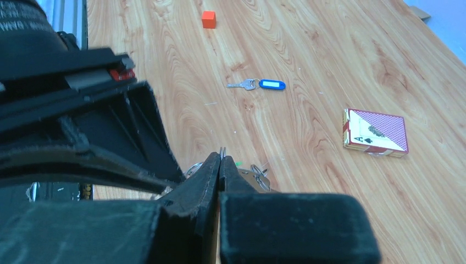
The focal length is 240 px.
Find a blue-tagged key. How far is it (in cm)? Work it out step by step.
Location: (271, 84)
Edge pixels: (259, 83), (285, 86)
Apparent size = sqrt((285 - 259)**2 + (86 - 83)**2) = 26 px
Actual size ~ 4.8 cm
Depth = focal length * actual size / apparent size = 240 * 4.8 / 26 = 44.3 cm
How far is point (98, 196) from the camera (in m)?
0.354
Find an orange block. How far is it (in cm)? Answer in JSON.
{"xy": [209, 22], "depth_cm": 49.6}
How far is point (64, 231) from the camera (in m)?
0.031
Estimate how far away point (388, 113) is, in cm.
41.0
